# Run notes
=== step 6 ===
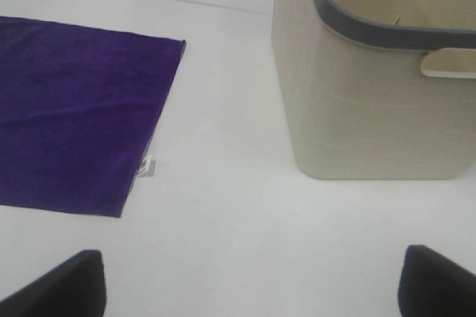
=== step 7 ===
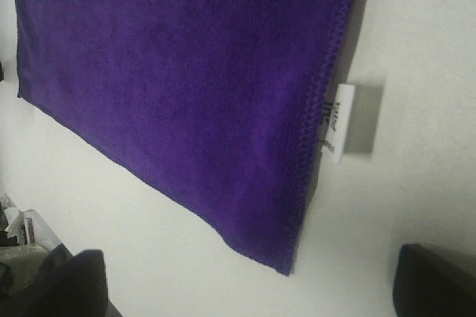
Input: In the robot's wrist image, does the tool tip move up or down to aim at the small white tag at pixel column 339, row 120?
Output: Seen from the hand camera, aiming at the small white tag at pixel column 339, row 120 calls for a shift up.
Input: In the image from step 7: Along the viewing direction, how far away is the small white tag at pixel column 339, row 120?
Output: From where the picture was taken, the small white tag at pixel column 339, row 120 is about 13.2 cm away.
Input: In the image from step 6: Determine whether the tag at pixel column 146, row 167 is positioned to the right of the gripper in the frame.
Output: nope
